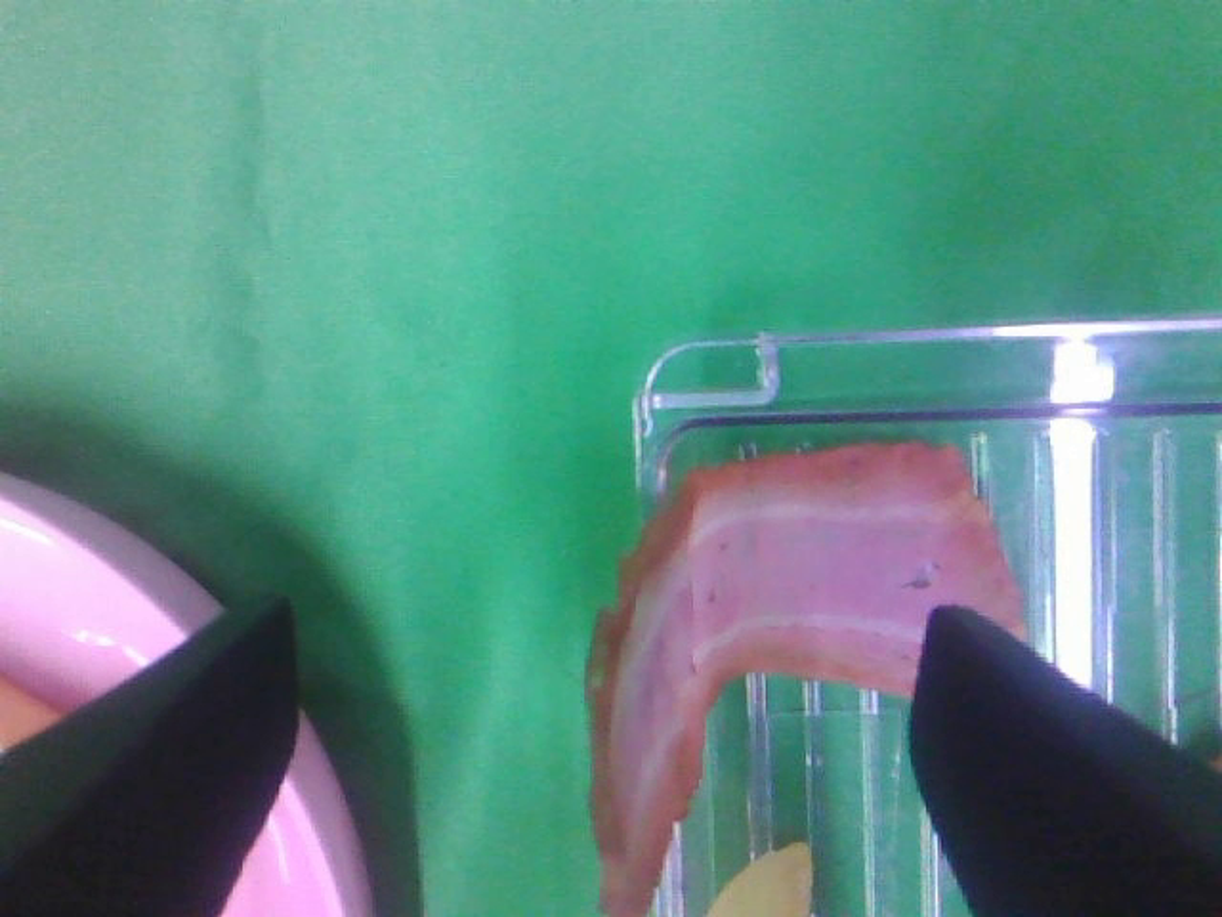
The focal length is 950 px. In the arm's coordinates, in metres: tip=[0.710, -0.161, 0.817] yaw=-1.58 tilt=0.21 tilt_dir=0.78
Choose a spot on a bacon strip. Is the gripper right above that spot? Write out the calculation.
Bacon strip: at (808, 564)
Where the gripper would land: (659, 497)
Gap right in the picture: about 0.029 m
Gap up in the picture: about -0.010 m
Picture right, in the arm's axes = (cos(yaw), sin(yaw)) = (cos(-1.58), sin(-1.58)) = (-0.009, -1.000)
Picture up, in the arm's axes = (-sin(yaw), cos(yaw)) = (1.000, -0.009)
Move = gap right * picture right + gap up * picture up = 0.029 * (-0.009, -1.000) + (-0.010) * (1.000, -0.009) = (-0.010, -0.029) m
New position = tip + move = (0.710, -0.161) + (-0.010, -0.029) = (0.700, -0.190) m
Distance to move = sqrt((-0.010)^2 + (-0.029)^2) = 0.031 m
Lined up (within 0.02 m)? 0.031 >= 0.02, so no
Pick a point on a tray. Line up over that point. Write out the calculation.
Tray: at (1083, 425)
Where the gripper would land: (659, 497)
Gap right in the picture: about 0.081 m
Gap up in the picture: about 0.018 m
Picture right, in the arm's axes = (cos(yaw), sin(yaw)) = (cos(-1.58), sin(-1.58)) = (-0.009, -1.000)
Picture up, in the arm's axes = (-sin(yaw), cos(yaw)) = (1.000, -0.009)
Move = gap right * picture right + gap up * picture up = 0.081 * (-0.009, -1.000) + 0.018 * (1.000, -0.009) = (0.017, -0.081) m
New position = tip + move = (0.710, -0.161) + (0.017, -0.081) = (0.727, -0.242) m
Distance to move = sqrt(0.017^2 + (-0.081)^2) = 0.083 m
Lined up before the move (within 0.02 m)? 0.083 >= 0.02, so no
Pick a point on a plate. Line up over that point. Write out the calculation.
Plate: at (146, 606)
Where the gripper would land: (659, 497)
Gap right in the picture: about -0.090 m
Gap up in the picture: about -0.014 m
Picture right, in the arm's axes = (cos(yaw), sin(yaw)) = (cos(-1.58), sin(-1.58)) = (-0.009, -1.000)
Picture up, in the arm's axes = (-sin(yaw), cos(yaw)) = (1.000, -0.009)
Move = gap right * picture right + gap up * picture up = -0.090 * (-0.009, -1.000) + (-0.014) * (1.000, -0.009) = (-0.013, 0.090) m
New position = tip + move = (0.710, -0.161) + (-0.013, 0.090) = (0.697, -0.071) m
Distance to move = sqrt((-0.013)^2 + 0.090^2) = 0.091 m
Lined up before the move (within 0.02 m)? 0.091 >= 0.02, so no
